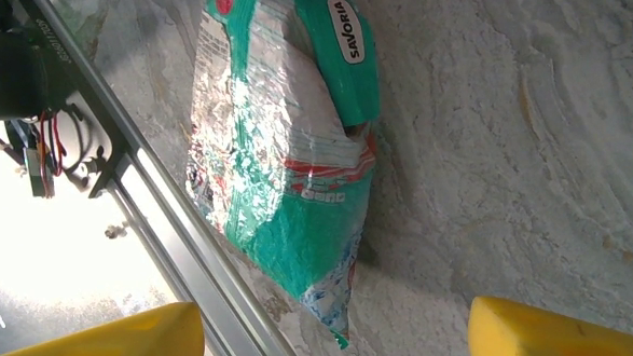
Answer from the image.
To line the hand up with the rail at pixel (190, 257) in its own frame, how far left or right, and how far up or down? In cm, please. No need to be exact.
In the gripper's frame, pointing the fingers straight at the rail at pixel (190, 257) calls for a shift of 9 centimetres to the left and 10 centimetres down.
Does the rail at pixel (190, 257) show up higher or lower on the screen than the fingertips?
In the 2D image, the rail at pixel (190, 257) appears higher than the fingertips.
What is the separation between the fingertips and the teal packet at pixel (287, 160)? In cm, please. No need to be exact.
The gap is 7 centimetres.
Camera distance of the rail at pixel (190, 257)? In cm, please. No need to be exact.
Roughly 27 centimetres.
